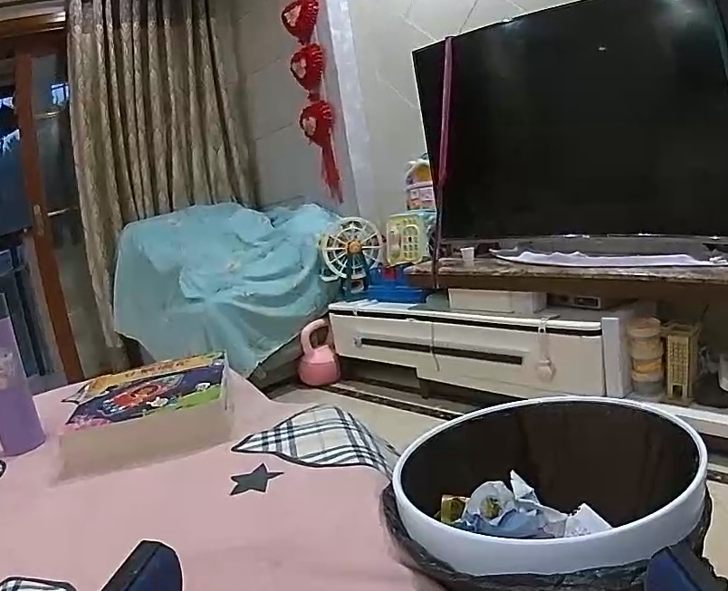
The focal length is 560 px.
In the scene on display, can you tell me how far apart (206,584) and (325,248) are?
186.5 centimetres

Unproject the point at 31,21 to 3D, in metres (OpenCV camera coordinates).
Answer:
(-1.705, -1.473, 2.240)

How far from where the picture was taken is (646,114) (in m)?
1.22

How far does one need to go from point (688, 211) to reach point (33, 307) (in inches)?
153.72

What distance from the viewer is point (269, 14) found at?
8.606 ft

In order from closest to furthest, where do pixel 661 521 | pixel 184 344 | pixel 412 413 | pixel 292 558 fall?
pixel 661 521, pixel 292 558, pixel 412 413, pixel 184 344

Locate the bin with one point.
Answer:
[551, 498]

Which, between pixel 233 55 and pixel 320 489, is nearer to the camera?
pixel 320 489

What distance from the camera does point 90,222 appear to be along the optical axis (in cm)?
244.5

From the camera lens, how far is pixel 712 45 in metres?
1.04

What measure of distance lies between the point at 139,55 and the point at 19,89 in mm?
656

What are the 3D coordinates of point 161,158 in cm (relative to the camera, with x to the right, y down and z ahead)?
(-103.6, -72.5, 268.4)

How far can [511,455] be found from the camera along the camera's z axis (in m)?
0.40

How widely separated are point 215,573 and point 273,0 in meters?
2.87

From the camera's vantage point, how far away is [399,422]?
168.0cm

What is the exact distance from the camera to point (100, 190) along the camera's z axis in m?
2.49

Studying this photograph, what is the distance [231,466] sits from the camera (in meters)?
0.44
